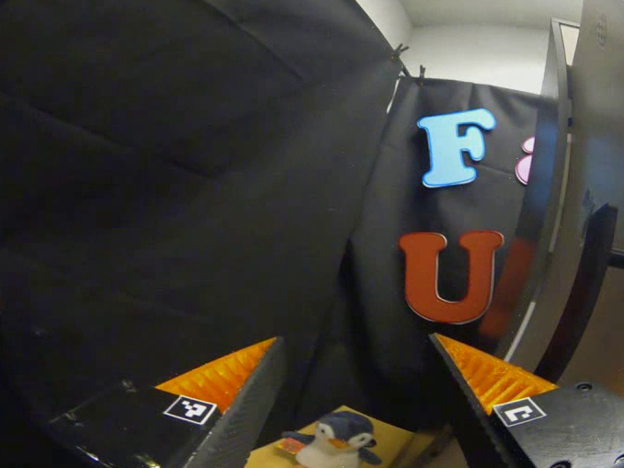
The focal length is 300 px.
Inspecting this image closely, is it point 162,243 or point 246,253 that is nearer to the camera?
point 162,243

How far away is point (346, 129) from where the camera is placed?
0.852m

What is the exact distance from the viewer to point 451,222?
87.0 centimetres

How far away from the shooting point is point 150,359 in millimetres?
566

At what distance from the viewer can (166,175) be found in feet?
1.659

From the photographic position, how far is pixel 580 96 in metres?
0.218

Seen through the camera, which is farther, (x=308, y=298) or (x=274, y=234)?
(x=308, y=298)

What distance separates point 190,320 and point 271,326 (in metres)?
0.249

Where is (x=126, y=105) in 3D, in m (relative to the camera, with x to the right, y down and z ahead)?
(-0.329, -0.228, 0.382)

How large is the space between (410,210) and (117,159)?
33.96 inches

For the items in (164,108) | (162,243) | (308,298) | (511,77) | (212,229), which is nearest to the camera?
(164,108)

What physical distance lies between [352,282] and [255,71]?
2.538 feet

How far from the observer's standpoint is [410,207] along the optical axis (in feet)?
3.137

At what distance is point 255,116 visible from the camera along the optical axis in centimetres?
59.8

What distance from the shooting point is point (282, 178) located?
71.4 centimetres

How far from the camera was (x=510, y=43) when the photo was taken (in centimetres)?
135.4

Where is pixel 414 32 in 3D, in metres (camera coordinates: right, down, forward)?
(0.744, -1.841, 1.764)

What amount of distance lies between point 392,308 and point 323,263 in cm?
28.7

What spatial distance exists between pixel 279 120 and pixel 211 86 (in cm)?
20.6

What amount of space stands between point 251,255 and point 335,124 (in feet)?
1.569

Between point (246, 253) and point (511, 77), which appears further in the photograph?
point (511, 77)

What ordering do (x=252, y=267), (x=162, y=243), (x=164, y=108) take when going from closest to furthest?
(x=164, y=108) < (x=162, y=243) < (x=252, y=267)

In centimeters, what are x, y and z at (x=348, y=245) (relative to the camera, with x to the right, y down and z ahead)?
(12.0, 4.6, 98.4)
